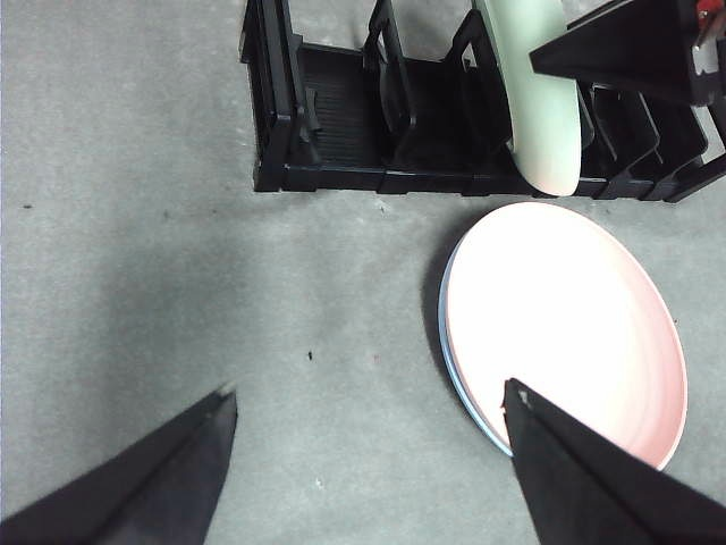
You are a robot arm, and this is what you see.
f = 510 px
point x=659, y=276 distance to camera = 45 cm.
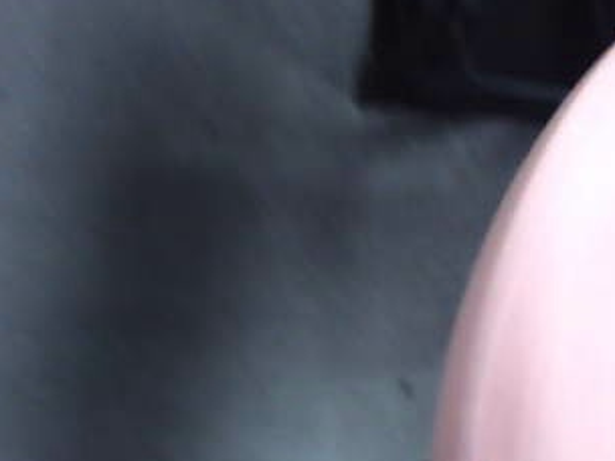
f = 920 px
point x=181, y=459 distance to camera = 32 cm.
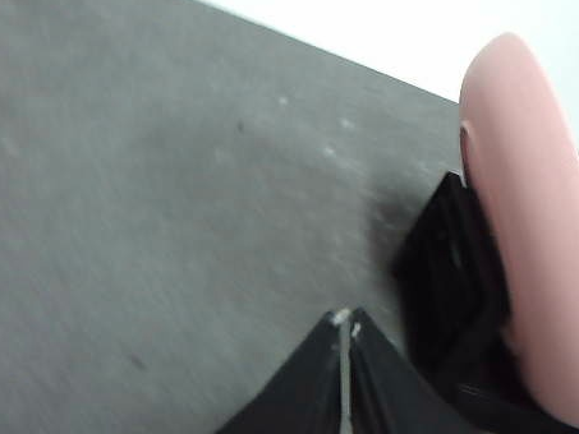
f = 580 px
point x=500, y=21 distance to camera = 67 cm.
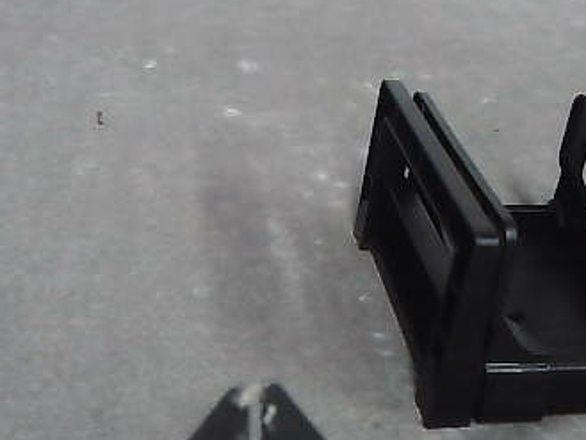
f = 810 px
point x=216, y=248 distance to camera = 36 cm.
